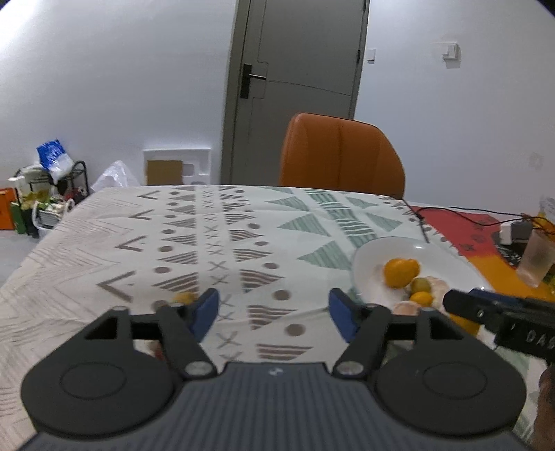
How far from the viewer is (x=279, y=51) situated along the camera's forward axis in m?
1.359

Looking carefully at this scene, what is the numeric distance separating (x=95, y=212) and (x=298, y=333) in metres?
0.383

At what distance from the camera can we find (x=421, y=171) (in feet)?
3.596

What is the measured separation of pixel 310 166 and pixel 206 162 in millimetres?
1063

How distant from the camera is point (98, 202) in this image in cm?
39.8

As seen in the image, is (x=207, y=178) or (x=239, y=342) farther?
(x=207, y=178)

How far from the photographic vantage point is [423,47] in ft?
2.925

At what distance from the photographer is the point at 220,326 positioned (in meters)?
0.223

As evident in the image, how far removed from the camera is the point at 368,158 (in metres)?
0.835

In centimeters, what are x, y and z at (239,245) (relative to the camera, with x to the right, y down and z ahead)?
(-4.6, 1.8, 33.4)

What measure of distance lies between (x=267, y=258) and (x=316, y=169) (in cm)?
52.6

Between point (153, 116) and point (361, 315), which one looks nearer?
point (361, 315)

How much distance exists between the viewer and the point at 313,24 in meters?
1.286

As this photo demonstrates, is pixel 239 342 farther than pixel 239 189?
No

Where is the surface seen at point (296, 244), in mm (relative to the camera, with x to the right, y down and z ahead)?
(28, 17, 354)

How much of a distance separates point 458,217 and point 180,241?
692 mm

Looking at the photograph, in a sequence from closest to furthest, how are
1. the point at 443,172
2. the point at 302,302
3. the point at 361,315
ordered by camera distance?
the point at 361,315 → the point at 302,302 → the point at 443,172

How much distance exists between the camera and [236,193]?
19.33 inches

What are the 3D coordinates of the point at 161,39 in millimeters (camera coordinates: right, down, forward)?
(-710, -1198, 1156)

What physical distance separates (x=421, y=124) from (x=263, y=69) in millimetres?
1007

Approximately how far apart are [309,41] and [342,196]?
1.426 meters

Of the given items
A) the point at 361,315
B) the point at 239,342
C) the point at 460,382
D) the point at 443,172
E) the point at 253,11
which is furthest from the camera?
the point at 253,11

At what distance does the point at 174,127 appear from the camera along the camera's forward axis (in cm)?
148.1
